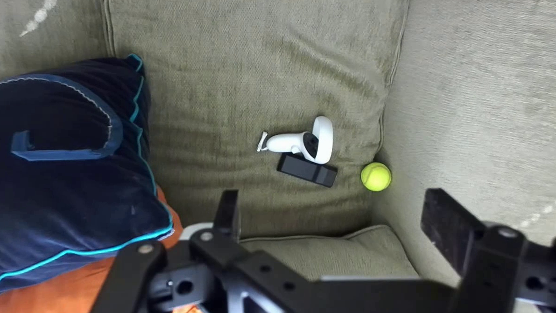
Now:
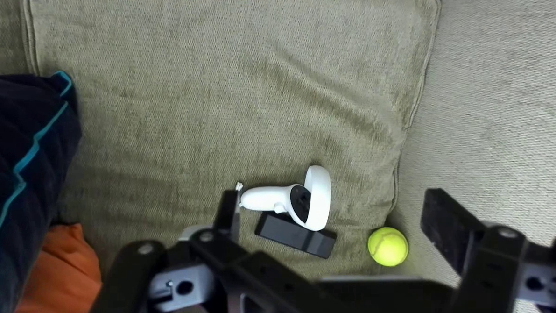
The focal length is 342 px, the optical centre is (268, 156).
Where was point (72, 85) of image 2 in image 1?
[142, 64]
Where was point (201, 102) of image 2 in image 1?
[235, 72]
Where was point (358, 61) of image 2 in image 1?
[350, 36]
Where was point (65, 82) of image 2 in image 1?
[138, 62]
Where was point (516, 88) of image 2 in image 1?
[459, 52]
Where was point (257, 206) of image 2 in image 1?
[278, 148]
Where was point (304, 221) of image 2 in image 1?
[314, 157]
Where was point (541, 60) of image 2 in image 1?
[474, 32]
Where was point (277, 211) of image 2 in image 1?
[293, 152]
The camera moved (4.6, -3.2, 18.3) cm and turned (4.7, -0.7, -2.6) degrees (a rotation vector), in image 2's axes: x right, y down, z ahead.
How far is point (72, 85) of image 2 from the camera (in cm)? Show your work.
Same point in image 1: (142, 64)
Lens distortion: small
Corrected for the turn = (142, 64) rotated by (-4.7, 0.7, 2.6) degrees = (153, 88)
Shift in x = 153 - 72 = 81 px
Pixels from centre = 153 - 268 = -115 px
Depth = (focal length · move right - pixels from centre · move ahead) / shift = (342 · 4.6 - (-115) · 18.3) / 81 = (1573.2 - (-2104.5)) / 81 = 3677.7 / 81 = 45.4 cm
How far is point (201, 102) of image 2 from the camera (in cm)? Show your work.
Same point in image 1: (235, 72)
Lens distortion: small
Corrected for the turn = (235, 72) rotated by (-4.7, 0.7, 2.6) degrees = (243, 100)
Shift in x = 243 - 201 = 42 px
Pixels from centre = 243 - 268 = -25 px
Depth = (focal length · move right - pixels from centre · move ahead) / shift = (342 · 4.6 - (-25) · 18.3) / 42 = (1573.2 - (-457.5)) / 42 = 2030.7 / 42 = 48.4 cm
